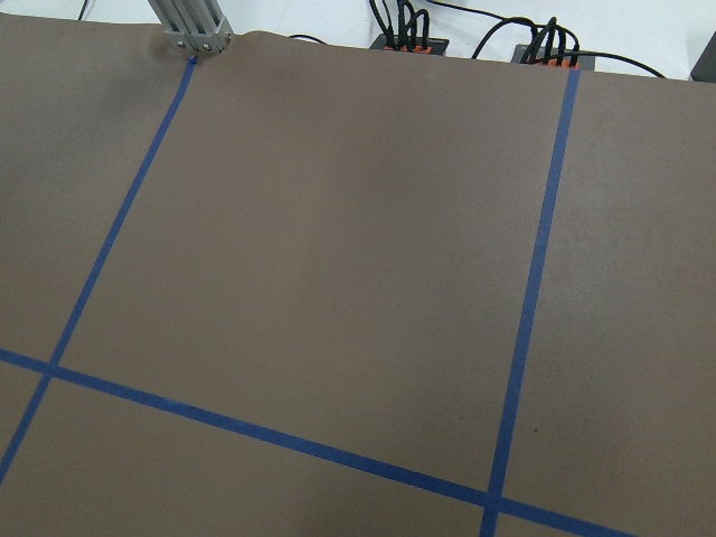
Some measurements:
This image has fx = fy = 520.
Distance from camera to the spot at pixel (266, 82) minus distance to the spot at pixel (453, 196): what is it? 8.5 cm
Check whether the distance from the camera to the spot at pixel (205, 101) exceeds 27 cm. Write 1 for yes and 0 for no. 1
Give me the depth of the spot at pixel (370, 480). 38.8 cm
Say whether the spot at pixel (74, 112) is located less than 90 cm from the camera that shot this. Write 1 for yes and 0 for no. 1
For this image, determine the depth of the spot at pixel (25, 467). 43.3 cm
